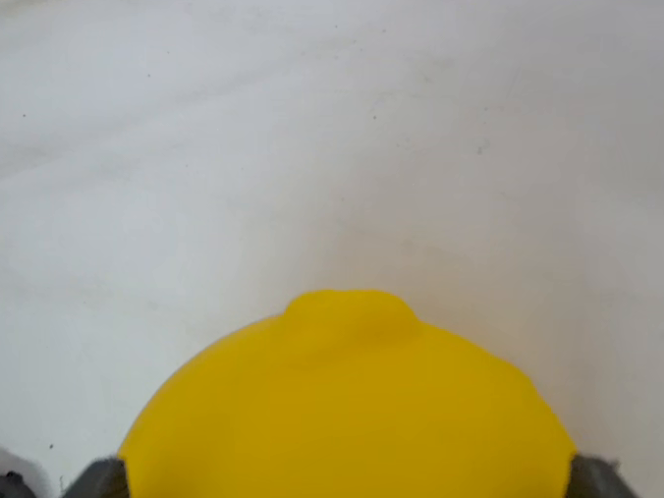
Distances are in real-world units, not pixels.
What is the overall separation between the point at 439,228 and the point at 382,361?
0.273 feet

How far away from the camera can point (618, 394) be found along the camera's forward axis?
0.169 metres

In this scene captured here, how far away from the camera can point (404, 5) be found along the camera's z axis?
0.587ft

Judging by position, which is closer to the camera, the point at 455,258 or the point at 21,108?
the point at 455,258

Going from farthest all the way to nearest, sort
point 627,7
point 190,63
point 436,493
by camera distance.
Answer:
point 190,63, point 627,7, point 436,493

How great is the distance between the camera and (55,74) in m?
0.211

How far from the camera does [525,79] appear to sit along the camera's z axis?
0.171 metres

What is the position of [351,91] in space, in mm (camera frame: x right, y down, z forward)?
(5, -43, 184)

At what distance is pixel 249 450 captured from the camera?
96 mm

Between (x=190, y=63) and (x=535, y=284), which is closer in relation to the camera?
(x=535, y=284)

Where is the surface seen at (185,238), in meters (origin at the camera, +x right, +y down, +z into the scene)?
(-0.044, -0.005, 0.200)

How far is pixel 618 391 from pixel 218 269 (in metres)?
0.111

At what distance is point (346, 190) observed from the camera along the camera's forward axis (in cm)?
18.6

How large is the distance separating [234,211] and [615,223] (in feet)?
0.343

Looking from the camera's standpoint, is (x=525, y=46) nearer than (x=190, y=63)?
Yes

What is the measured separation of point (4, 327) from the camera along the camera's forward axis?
8.64 inches

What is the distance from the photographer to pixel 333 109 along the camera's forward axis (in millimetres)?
186

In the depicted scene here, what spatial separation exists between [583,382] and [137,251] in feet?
0.428

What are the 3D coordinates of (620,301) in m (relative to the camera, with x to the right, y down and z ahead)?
(0.072, 0.011, 0.168)

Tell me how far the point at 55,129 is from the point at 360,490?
0.541 feet

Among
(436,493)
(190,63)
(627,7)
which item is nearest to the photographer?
(436,493)

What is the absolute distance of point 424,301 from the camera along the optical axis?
18.1cm
